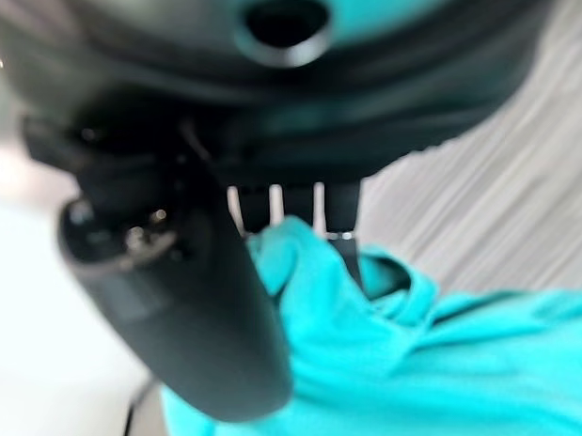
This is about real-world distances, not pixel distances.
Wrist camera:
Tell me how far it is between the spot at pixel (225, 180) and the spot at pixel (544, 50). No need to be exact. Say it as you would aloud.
ninety-seven centimetres
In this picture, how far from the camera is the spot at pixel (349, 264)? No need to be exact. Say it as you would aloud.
twelve centimetres
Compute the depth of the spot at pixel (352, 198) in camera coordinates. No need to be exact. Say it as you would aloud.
thirteen centimetres
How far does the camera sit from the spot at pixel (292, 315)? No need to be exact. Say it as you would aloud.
nine centimetres
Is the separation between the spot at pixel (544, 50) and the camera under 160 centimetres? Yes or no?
yes
